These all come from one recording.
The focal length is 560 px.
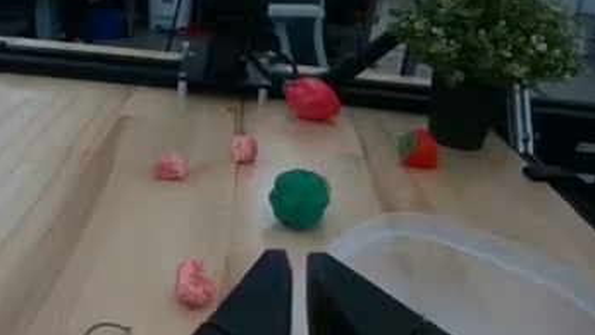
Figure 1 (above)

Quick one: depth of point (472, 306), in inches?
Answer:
Around 16.1 inches.
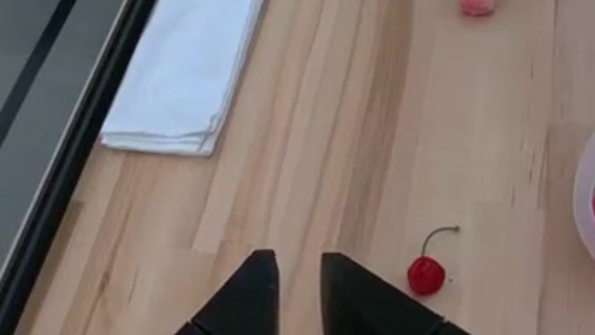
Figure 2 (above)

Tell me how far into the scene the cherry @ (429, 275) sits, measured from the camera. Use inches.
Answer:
Depth: 15.4 inches.
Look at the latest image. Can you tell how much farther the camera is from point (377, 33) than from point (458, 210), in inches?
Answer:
Around 3.9 inches deeper.
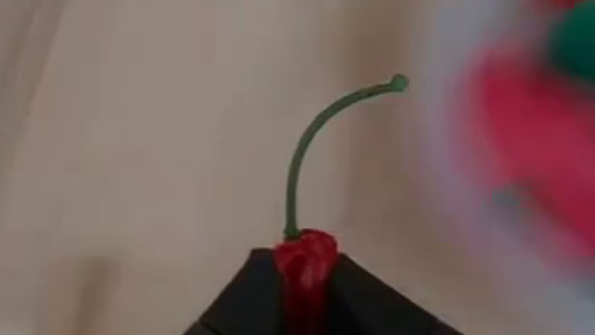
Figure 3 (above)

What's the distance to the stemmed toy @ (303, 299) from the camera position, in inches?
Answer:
About 3.7 inches from the camera.
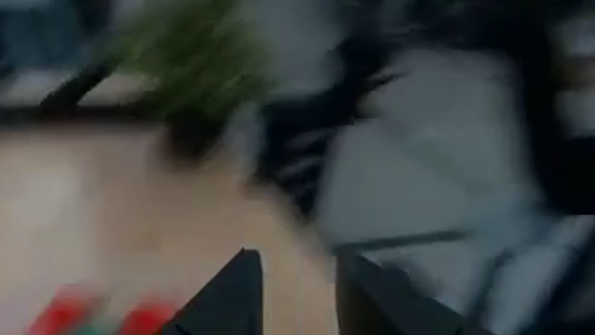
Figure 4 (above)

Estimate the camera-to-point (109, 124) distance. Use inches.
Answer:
Close to 35.1 inches.
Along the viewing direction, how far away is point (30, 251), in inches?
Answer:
21.4 inches or so.
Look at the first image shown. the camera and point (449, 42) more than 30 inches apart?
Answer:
no
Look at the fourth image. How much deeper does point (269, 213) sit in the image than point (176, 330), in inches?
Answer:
That's about 25.6 inches.
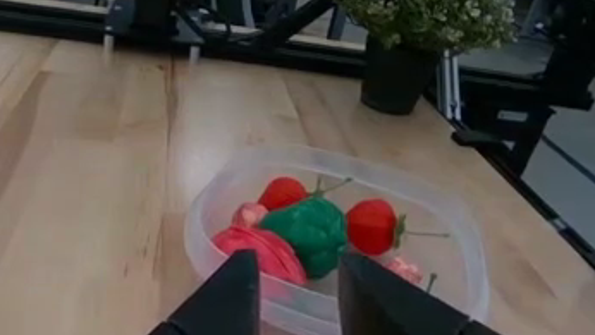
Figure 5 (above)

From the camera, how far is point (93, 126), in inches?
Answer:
19.5 inches or so.
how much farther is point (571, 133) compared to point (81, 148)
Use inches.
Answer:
Roughly 122.4 inches.
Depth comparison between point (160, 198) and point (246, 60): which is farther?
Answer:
Point (246, 60) is more distant.
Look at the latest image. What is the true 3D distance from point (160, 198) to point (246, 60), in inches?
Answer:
About 15.4 inches.
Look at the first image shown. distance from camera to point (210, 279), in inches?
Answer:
That's 15.3 inches.
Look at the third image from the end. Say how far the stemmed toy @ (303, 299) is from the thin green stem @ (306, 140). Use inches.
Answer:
roughly 4.2 inches
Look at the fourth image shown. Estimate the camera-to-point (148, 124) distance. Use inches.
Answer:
The depth is 36.2 inches.
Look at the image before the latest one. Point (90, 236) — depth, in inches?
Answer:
Roughly 23.2 inches from the viewpoint.
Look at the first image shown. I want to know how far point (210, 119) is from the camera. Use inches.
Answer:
It's 26.6 inches away.
